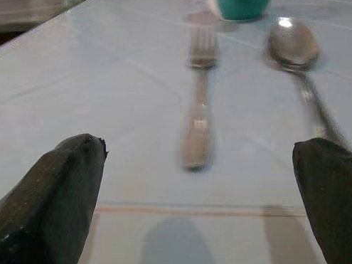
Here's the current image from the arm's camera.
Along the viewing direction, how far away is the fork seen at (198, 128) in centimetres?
17.5 cm
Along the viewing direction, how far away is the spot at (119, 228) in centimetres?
12.1 cm
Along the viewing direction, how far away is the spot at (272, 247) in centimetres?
10.9 cm
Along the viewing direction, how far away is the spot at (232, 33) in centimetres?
32.2 cm
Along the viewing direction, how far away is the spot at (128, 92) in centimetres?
22.4 cm
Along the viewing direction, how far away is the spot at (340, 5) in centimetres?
38.6 cm
